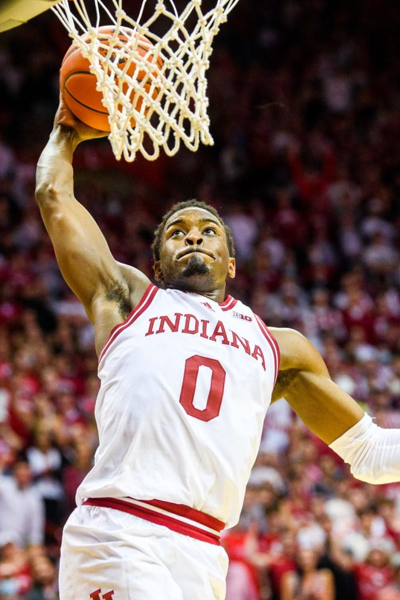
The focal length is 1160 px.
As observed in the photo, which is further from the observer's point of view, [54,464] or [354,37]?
[354,37]

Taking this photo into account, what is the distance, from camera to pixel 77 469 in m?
10.2

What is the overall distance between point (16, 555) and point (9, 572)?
0.23m

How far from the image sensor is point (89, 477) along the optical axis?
371cm

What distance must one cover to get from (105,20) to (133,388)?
6.36 ft

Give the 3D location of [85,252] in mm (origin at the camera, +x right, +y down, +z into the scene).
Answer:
(-392, -162, 3948)

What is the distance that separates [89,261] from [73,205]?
244mm

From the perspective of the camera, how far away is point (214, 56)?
18.2 meters

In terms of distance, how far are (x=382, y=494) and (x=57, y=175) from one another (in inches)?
300

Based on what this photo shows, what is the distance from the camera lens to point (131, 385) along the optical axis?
369 centimetres

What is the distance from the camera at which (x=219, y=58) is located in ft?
59.8

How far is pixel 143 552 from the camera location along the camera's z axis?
3.48 metres

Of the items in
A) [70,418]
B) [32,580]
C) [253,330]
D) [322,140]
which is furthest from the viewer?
[322,140]

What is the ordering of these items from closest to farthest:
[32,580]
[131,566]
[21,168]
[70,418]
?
[131,566], [32,580], [70,418], [21,168]

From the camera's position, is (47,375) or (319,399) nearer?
(319,399)

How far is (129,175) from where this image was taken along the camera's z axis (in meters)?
16.7

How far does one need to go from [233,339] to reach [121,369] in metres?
0.43

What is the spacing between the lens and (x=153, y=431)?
3.62m

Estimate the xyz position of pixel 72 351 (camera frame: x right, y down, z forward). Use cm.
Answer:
(-134, 54, 1208)

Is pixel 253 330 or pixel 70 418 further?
pixel 70 418

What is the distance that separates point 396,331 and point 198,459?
10.6 meters

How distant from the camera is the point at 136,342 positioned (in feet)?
12.5

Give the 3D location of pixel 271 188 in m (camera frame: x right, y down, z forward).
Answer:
(1.03, -1.61, 16.71)
